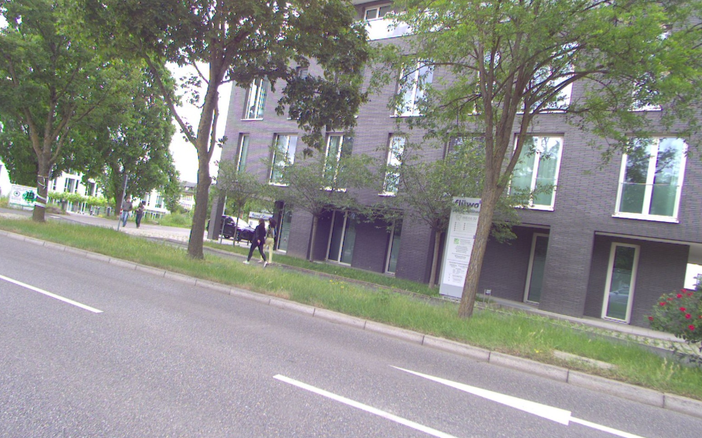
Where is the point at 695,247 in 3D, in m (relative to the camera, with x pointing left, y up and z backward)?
(-11.53, -0.92, -15.77)

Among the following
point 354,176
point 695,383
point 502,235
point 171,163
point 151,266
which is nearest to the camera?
point 695,383

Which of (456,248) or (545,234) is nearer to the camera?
(456,248)

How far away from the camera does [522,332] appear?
7.33m

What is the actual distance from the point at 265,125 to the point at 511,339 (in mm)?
19947

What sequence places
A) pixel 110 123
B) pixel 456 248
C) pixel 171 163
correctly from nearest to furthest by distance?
pixel 456 248 < pixel 110 123 < pixel 171 163

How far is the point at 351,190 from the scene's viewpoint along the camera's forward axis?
21.0 m

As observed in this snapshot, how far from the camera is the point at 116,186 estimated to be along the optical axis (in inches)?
1397

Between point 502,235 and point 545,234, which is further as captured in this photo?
point 545,234

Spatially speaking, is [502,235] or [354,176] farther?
[354,176]

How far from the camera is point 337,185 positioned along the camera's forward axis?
1962 centimetres

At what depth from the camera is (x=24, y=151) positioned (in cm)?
2765

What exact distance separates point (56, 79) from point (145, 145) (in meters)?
21.3

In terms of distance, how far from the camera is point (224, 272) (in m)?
10.2

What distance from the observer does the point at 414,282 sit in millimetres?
16828

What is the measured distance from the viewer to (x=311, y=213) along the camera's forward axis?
18.3 meters

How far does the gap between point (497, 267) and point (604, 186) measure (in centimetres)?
487

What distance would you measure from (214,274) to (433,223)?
8162 millimetres

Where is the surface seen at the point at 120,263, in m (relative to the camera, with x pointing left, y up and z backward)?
(5.55, -1.02, -10.49)

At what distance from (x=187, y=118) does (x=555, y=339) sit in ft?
35.4

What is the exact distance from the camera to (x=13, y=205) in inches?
1070

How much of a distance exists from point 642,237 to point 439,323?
11.5m

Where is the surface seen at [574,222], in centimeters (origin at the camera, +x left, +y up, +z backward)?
(-768, -11, -1600)
